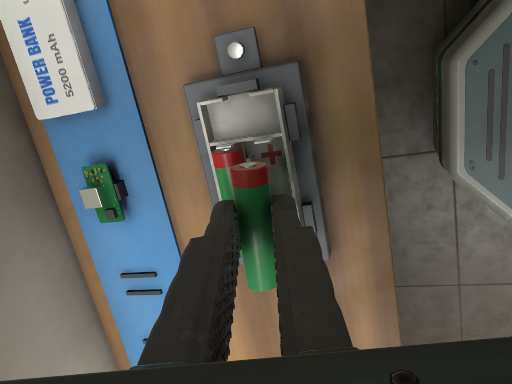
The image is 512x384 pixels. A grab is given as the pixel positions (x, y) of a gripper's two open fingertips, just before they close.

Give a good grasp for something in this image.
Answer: [[84, 129], [128, 247]]

